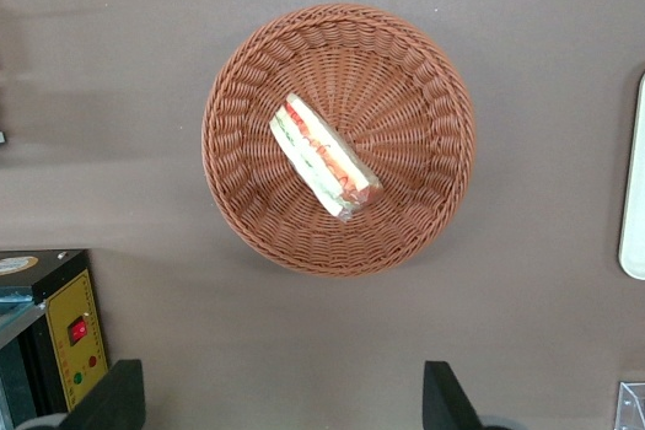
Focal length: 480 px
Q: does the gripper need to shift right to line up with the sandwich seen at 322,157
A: Yes
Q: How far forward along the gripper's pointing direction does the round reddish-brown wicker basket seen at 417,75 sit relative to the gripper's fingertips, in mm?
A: 380 millimeters
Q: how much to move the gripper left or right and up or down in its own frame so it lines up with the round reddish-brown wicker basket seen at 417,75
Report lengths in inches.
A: Right by 4.6 inches, up by 5.6 inches
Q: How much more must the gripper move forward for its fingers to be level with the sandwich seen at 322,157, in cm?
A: 31.7 centimeters
